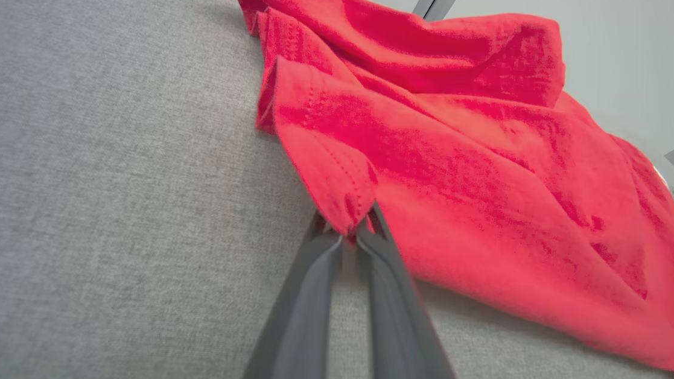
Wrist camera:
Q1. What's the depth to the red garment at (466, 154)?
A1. Depth: 15.6 cm.

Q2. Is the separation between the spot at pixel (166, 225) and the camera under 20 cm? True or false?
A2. True.

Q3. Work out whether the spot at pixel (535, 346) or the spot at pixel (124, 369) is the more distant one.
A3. The spot at pixel (535, 346) is more distant.

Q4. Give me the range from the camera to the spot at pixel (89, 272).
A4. That's 9.8 cm.

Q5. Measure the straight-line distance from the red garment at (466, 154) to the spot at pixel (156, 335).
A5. Around 15.7 cm, point to point.

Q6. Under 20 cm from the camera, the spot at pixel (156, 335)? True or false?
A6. True.

